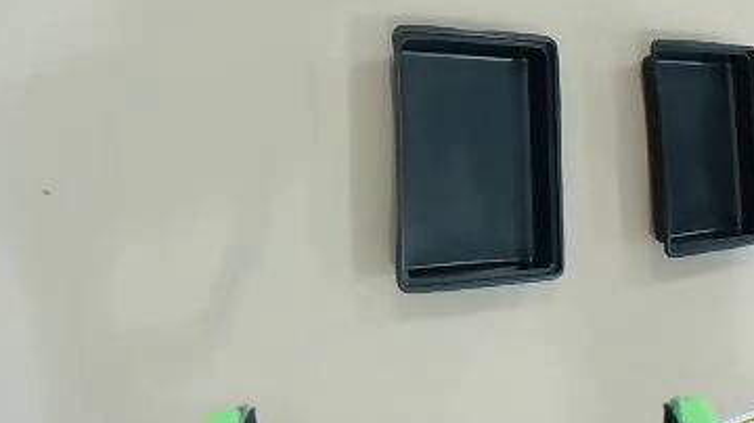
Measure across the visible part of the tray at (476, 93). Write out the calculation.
True size ≈ 18.8 cm
Edges: (476, 31), (480, 284)
Size in the image = √((480 − 476)² + (284 − 31)²) = 253 px
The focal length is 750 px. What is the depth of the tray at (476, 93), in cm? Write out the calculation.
Distance = focal length × true size / size in the image = 750 × 18.8 / 253 = 55.7 cm
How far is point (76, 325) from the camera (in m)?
0.45
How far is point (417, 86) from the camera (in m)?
0.56
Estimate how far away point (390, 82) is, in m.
0.55
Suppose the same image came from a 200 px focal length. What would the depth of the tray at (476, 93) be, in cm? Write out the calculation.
Distance = focal length × true size / size in the image = 200 × 18.8 / 253 = 14.9 cm
